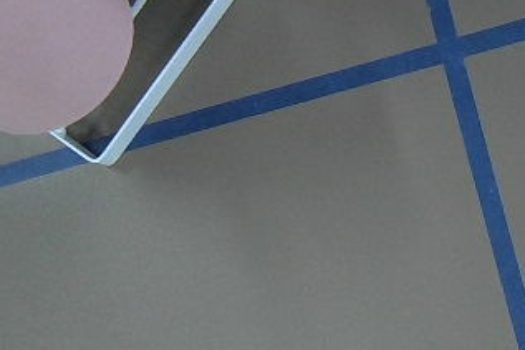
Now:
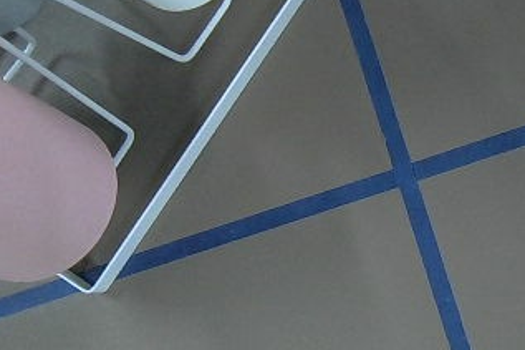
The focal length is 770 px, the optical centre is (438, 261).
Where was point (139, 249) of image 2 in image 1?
[152, 119]
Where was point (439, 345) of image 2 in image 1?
[479, 240]
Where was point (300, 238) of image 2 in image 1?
[331, 115]
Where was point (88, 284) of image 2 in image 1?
[94, 154]
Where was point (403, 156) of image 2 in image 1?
[449, 29]
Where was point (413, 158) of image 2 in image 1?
[459, 32]
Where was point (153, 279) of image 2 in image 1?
[166, 153]
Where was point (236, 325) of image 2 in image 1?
[256, 208]
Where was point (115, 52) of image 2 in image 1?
out of view
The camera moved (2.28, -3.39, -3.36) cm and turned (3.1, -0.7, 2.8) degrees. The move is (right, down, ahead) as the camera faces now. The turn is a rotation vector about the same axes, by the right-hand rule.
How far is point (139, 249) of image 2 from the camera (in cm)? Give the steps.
Same point in image 1: (152, 119)
Lens distortion: small
With the camera's turn undone = (152, 119) rotated by (-3.1, 0.7, -2.8) degrees = (159, 176)
Parallax in y = 176 − 249 = -73 px
Pixels from centre = 176 − 261 = -85 px
Depth = (focal length × move down − pixels from centre × move ahead) ÷ parallax = (770 × (-3.39) − (-85) × (-3.36)) ÷ (-73) = (-2610.3 − 285.6) ÷ (-73) = -2895.9 ÷ (-73) = 39.7 cm
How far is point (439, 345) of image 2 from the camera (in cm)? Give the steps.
Same point in image 1: (479, 240)
Lens distortion: small
With the camera's turn undone = (479, 240) rotated by (-3.1, 0.7, -2.8) degrees = (488, 279)
Parallax in y = 279 − 345 = -66 px
Pixels from centre = 279 − 261 = 18 px
Depth = (focal length × move down − pixels from centre × move ahead) ÷ parallax = (770 × (-3.39) − 18 × (-3.36)) ÷ (-66) = (-2610.3 − (-60.48)) ÷ (-66) = -2549.82 ÷ (-66) = 38.6 cm
